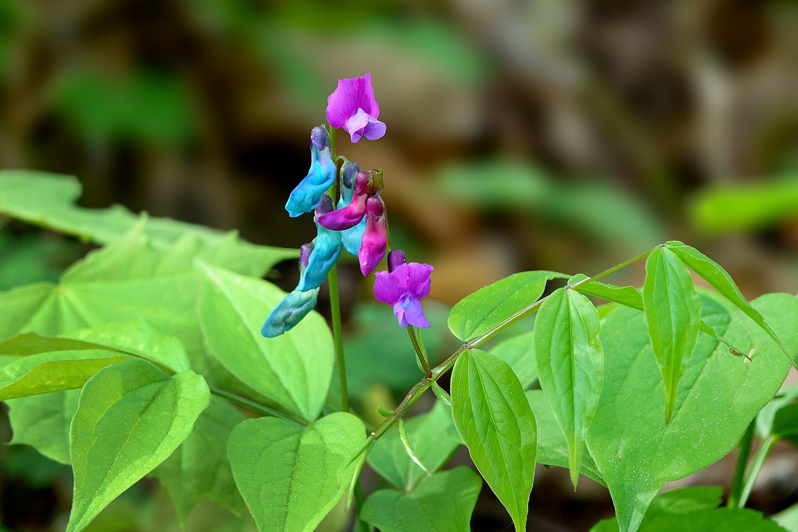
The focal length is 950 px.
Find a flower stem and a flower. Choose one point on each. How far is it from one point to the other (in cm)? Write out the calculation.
Flower stem: at (336, 335), depth ≈ 19.6 cm
Flower: at (321, 250), depth ≈ 18.6 cm
Offset across the image ≈ 1.8 cm
Depth offset = 19.6 - 18.6 = 1.0 cm
Straight-line distance = √(offset across the image² + depth offset²) = √(1.8² + 1.0²) = 2.1 cm
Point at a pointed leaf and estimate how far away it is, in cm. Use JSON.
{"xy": [570, 365], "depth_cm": 16.0}
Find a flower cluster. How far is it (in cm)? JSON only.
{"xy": [347, 217], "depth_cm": 18.0}
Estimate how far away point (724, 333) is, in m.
0.191
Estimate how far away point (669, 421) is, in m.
0.174
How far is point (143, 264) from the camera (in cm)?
26.9
